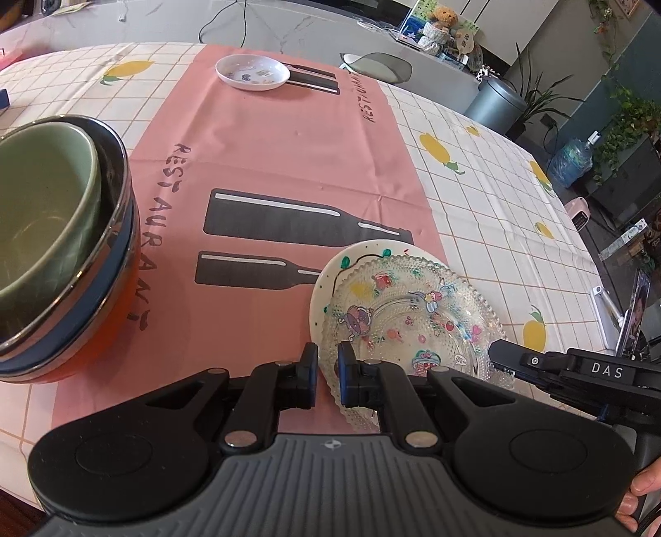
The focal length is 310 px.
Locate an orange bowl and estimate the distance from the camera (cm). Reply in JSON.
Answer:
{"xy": [95, 331], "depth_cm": 9.1}

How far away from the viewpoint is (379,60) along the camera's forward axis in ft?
3.050

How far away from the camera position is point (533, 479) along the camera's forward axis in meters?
0.040

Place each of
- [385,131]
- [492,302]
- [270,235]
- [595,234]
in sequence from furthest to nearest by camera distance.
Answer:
[595,234] → [385,131] → [492,302] → [270,235]

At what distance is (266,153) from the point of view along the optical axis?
10.00 inches

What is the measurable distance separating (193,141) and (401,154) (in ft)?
0.734

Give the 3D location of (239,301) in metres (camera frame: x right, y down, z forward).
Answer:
(-0.056, 0.015, 0.181)

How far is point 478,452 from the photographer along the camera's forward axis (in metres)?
0.051

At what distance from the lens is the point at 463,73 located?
1190 millimetres

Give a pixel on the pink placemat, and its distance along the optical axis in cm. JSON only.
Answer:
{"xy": [268, 157], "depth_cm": 25.2}

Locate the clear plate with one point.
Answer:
(412, 314)

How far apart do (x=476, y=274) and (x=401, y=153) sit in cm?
16.2

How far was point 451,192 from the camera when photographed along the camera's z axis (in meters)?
0.326

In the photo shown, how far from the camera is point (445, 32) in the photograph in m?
1.072

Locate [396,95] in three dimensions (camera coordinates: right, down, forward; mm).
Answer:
(105, -290, 428)

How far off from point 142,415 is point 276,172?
0.222 metres

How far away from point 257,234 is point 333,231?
0.192 ft

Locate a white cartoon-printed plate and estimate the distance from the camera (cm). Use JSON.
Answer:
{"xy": [326, 285], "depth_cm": 19.4}

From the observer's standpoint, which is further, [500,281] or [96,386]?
[500,281]

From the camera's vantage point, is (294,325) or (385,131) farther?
(385,131)

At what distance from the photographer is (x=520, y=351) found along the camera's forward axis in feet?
0.548

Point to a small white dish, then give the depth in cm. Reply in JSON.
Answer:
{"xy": [253, 72], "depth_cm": 32.0}

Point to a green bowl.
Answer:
(45, 215)
